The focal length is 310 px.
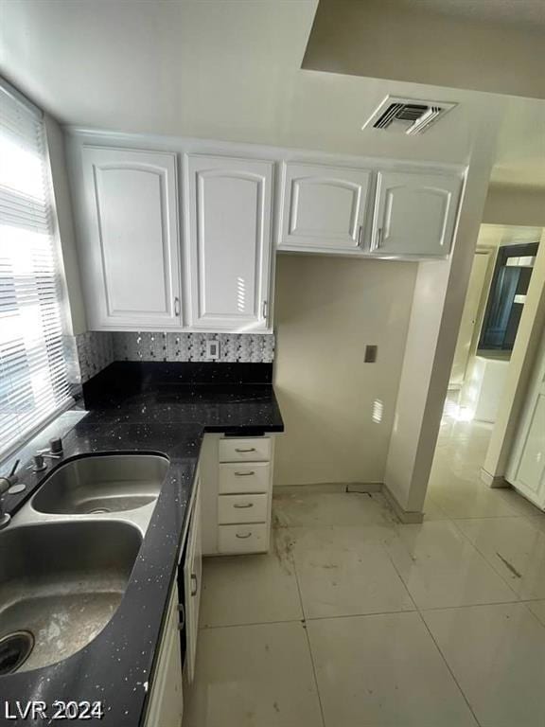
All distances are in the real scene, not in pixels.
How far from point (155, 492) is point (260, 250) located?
128cm

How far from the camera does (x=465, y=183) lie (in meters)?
1.67

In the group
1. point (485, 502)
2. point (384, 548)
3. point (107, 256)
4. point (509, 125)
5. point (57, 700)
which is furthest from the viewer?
point (485, 502)

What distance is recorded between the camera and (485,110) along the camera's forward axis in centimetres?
112

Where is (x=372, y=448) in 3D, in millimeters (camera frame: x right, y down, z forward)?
(799, 678, 2463)

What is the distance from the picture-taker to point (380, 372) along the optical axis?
2309 millimetres

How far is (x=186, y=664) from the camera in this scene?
3.83 ft

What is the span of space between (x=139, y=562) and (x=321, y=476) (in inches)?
73.7

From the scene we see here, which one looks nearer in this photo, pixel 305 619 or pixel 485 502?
pixel 305 619

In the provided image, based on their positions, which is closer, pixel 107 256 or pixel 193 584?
pixel 193 584

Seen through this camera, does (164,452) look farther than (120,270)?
No

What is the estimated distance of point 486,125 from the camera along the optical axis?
1.24 m

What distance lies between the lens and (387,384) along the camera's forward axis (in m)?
2.34

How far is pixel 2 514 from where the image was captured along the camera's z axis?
0.94 metres

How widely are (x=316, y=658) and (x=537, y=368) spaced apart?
96.3 inches

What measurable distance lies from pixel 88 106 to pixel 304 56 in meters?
0.90

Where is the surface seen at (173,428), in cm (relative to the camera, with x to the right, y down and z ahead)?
(-50, 33, 155)

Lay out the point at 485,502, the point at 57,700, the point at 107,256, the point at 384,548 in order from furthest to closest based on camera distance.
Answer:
the point at 485,502
the point at 384,548
the point at 107,256
the point at 57,700

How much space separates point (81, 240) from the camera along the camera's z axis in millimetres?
1538

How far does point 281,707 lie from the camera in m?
1.23

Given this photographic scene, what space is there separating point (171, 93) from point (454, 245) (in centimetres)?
157

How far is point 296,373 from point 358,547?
1221mm

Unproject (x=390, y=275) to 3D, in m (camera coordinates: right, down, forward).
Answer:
(0.82, -0.61, 2.13)
